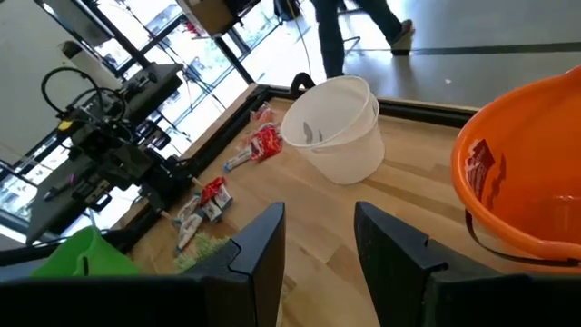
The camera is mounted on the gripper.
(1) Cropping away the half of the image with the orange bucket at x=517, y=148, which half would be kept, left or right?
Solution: left
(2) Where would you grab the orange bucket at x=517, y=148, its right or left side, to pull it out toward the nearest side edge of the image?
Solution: right
